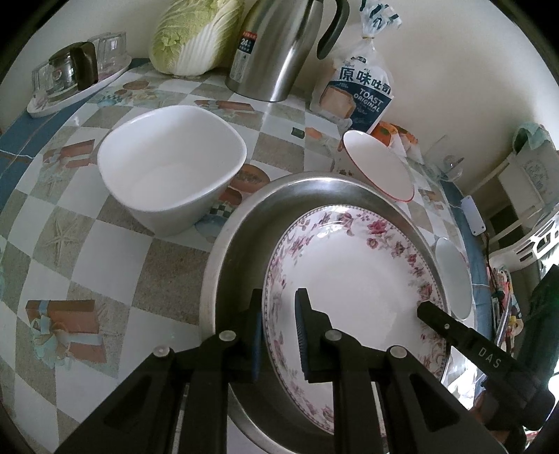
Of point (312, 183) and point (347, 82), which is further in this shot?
point (347, 82)

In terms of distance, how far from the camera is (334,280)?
0.161 metres

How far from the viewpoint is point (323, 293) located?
153 millimetres

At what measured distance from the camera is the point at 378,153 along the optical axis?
0.256 metres

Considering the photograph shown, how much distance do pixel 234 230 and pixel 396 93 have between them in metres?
0.506

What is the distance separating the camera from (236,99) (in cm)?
29.1

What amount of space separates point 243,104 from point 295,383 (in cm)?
35.8

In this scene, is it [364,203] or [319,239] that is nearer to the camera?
[319,239]

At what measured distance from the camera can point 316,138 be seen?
30.2 cm

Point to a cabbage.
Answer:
(196, 35)

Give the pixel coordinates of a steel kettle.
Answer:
(280, 45)

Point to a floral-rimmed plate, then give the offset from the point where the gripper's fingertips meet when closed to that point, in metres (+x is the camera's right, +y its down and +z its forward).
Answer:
(356, 279), offset (0.066, -0.001, 0.039)

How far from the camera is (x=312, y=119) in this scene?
13.07 inches

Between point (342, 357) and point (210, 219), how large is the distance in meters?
0.158

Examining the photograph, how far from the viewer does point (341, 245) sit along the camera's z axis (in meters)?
0.173

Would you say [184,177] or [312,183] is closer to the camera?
[312,183]

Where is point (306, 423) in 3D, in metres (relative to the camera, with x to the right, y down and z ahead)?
(0.015, 0.098, 0.083)

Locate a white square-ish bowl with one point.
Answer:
(171,168)

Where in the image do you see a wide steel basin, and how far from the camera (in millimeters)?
[238, 251], 119 millimeters

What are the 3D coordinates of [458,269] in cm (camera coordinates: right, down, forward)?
(26.2, 4.3, 22.9)

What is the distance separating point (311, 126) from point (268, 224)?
258 mm

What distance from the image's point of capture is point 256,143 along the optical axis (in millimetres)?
249
